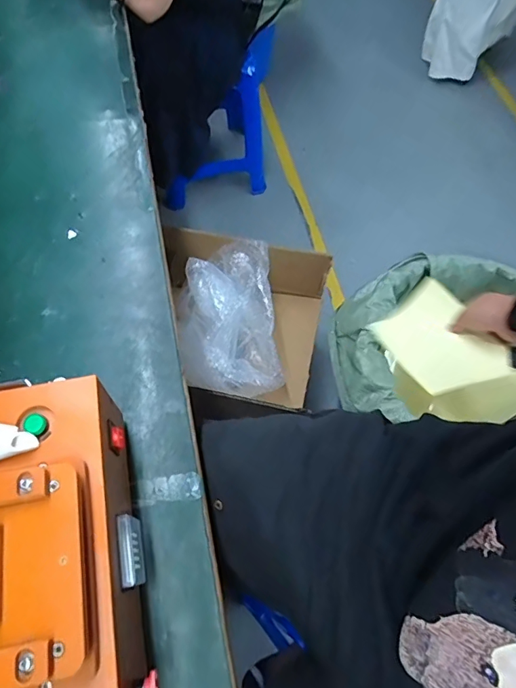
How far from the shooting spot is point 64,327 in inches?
20.07

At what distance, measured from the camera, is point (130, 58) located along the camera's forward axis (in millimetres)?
745

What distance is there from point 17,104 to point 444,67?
1849 mm

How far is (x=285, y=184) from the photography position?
159.4cm

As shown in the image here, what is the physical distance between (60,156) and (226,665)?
65.9cm

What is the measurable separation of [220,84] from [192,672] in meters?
1.239

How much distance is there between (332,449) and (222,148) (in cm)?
163.5

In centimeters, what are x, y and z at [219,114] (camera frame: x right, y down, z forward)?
(-14.8, -85.7, 166.9)

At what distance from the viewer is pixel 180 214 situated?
1578mm

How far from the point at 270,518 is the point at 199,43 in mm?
1027

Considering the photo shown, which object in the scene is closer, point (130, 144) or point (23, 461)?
point (23, 461)

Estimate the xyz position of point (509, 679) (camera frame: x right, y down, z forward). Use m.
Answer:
(0.152, 0.204, 0.285)

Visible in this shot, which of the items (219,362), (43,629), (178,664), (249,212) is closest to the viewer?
(43,629)

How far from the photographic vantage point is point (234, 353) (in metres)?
0.965

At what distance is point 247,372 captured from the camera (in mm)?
933

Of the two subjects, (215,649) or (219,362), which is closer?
(215,649)

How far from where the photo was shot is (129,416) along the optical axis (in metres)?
0.465

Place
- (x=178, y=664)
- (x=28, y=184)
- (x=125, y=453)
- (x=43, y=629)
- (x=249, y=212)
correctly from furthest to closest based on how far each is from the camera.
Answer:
(x=249, y=212) > (x=28, y=184) > (x=125, y=453) > (x=178, y=664) > (x=43, y=629)

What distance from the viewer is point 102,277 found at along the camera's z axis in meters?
0.546

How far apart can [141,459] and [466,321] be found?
1.784ft

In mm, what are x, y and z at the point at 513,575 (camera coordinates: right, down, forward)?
(151, 138, 279)

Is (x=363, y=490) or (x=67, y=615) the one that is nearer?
(x=67, y=615)

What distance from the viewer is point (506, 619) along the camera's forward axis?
0.286 m
